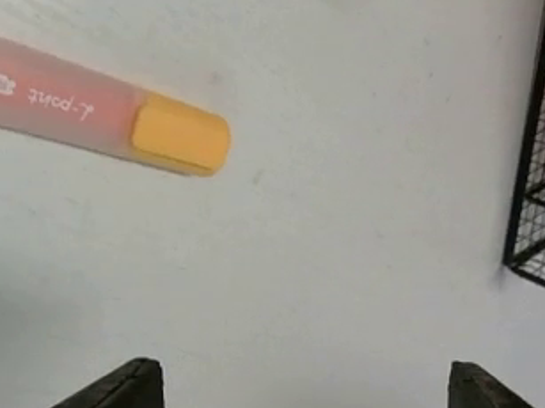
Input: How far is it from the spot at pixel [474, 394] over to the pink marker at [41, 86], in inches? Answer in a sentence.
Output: The distance separating the spot at pixel [474, 394] and the pink marker at [41, 86] is roughly 6.1 inches.
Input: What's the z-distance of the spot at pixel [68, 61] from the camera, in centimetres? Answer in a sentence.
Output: The distance between the lens and the spot at pixel [68, 61] is 22.4 centimetres.
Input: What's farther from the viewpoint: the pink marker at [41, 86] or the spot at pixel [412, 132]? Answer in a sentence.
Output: Of the pink marker at [41, 86] and the spot at pixel [412, 132], the camera is farther from the spot at pixel [412, 132].
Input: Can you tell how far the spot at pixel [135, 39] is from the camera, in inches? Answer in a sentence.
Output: The depth of the spot at pixel [135, 39] is 9.5 inches.
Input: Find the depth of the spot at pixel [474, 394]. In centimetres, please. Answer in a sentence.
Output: The spot at pixel [474, 394] sits 11.4 centimetres from the camera.
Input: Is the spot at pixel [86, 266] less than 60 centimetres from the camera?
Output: yes
